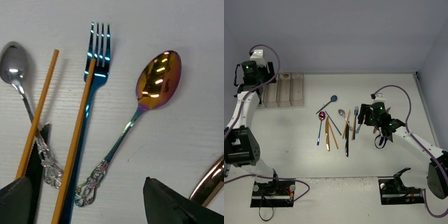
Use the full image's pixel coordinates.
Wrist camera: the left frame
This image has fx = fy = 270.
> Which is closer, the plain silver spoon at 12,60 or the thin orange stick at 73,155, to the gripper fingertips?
The thin orange stick is the closer one.
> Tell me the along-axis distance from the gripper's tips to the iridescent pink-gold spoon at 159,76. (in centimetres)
Approximately 11.1 cm.
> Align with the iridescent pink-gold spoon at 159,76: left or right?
From what I can see, right.
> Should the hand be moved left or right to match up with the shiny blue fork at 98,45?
Confirmed: right.
